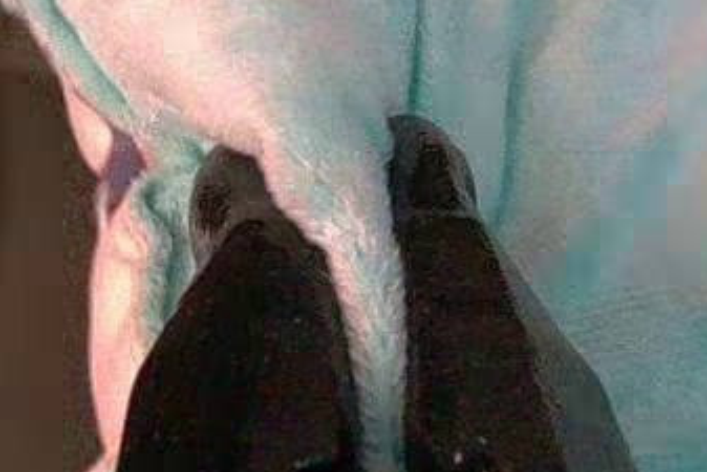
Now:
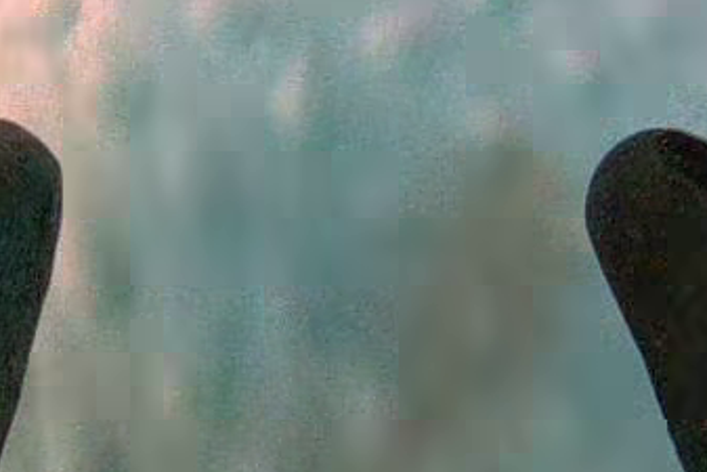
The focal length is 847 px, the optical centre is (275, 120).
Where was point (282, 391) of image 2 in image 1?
hidden
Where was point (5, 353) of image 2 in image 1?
on the gripper
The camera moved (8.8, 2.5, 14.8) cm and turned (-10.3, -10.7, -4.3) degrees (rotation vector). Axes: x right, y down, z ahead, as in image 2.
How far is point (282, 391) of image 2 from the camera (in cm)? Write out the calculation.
Same point in image 1: hidden, so can't triangulate
Estimated depth: about 12.1 cm
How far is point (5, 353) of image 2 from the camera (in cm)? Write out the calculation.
Same point in image 1: it moves with the camera, so can't triangulate
Estimated depth: about 8.3 cm
